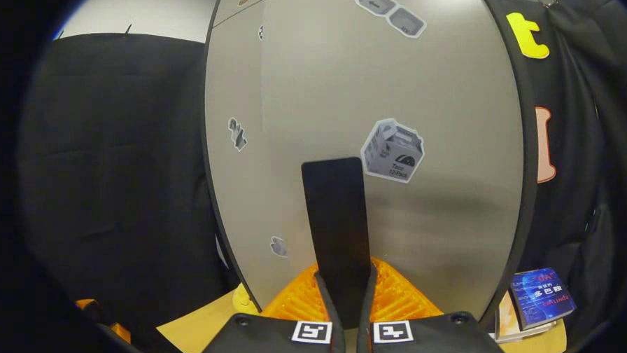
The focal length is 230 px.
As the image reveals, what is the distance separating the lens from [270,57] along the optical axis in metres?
0.156

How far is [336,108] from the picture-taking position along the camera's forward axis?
0.142 metres

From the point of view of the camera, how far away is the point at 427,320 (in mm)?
62

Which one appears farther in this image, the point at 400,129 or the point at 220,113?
the point at 220,113

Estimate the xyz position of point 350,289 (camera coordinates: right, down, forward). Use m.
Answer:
(0.020, 0.080, 0.122)

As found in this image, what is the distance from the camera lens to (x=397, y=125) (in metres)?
0.128

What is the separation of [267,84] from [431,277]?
0.703 feet

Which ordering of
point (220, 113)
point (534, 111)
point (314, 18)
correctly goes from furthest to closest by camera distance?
1. point (220, 113)
2. point (314, 18)
3. point (534, 111)

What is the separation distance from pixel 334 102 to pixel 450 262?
0.157 metres

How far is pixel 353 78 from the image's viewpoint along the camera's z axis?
0.133 meters

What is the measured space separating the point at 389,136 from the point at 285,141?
0.248 ft

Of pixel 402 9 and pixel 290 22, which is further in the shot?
pixel 290 22

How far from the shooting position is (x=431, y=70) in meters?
0.111

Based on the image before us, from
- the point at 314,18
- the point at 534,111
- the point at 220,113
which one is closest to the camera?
the point at 534,111

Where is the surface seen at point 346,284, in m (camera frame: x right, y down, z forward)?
(0.018, 0.075, 0.123)

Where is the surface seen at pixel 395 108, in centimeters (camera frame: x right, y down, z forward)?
(4.9, -4.7, 12.6)

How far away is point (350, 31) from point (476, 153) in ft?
0.419

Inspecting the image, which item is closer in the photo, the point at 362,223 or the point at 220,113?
the point at 362,223

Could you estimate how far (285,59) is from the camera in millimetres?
151

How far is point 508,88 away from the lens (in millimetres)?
90

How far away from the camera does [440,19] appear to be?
0.097m

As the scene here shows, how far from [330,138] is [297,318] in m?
0.123

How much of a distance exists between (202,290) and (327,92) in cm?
60.3
